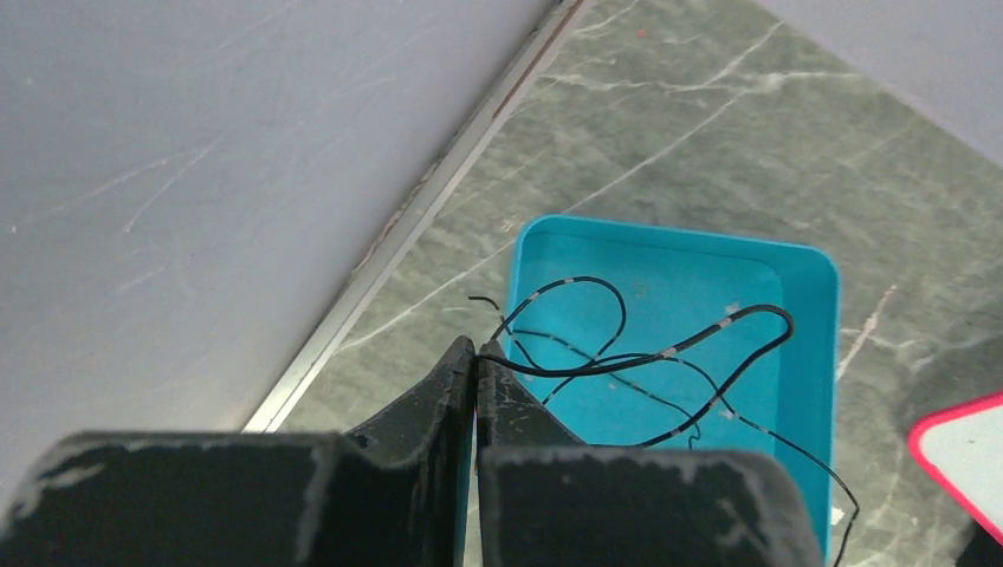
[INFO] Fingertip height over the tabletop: 0.18 meters.
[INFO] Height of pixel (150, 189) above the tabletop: 0.19 meters.
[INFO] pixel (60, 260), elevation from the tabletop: 0.20 meters.
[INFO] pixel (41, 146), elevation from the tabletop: 0.23 meters.
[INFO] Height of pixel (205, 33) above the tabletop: 0.21 meters.
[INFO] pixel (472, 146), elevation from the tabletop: 0.00 meters.
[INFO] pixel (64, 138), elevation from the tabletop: 0.22 meters.
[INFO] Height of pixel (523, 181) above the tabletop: 0.00 meters.
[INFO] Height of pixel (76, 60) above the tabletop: 0.23 meters.
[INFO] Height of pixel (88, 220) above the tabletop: 0.20 meters.
